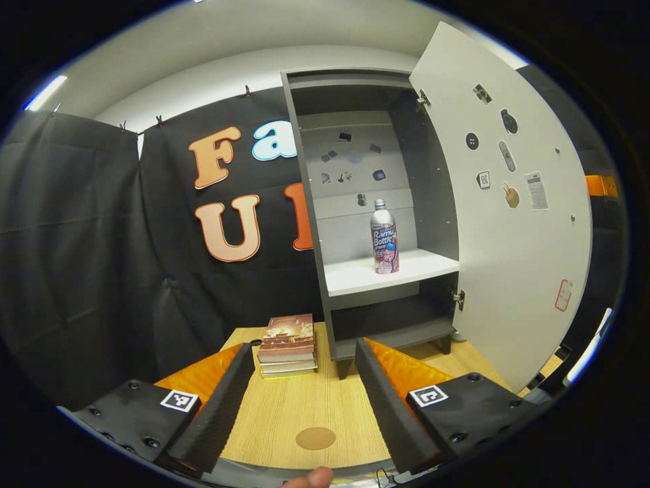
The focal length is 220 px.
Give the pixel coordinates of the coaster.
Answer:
[315,438]

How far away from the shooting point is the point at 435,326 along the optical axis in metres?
0.510

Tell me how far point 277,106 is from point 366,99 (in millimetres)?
551

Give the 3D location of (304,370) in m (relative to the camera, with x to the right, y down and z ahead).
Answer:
(-0.050, 0.433, 0.551)

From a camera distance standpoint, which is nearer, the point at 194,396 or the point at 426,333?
the point at 194,396

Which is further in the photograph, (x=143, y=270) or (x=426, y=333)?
(x=143, y=270)

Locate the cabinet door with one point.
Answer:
(510,217)

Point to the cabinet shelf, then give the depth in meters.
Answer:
[361,278], 0.509 meters

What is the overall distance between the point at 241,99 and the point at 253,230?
32.31 inches

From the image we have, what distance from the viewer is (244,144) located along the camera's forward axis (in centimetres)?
87.1

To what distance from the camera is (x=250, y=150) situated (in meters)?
0.875

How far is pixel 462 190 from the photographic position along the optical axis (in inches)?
16.21

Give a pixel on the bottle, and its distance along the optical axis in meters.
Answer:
[384, 237], 0.497 meters

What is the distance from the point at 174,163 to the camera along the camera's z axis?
83.2 cm

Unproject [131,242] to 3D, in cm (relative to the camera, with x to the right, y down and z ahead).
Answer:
(-86.5, -1.3, 68.9)

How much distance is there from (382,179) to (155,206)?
105.4 cm

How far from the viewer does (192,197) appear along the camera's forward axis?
874 millimetres

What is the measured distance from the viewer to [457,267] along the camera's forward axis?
465 millimetres

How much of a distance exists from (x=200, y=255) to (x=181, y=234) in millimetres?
160

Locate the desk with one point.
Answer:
[287, 420]

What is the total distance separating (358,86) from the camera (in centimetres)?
42.8
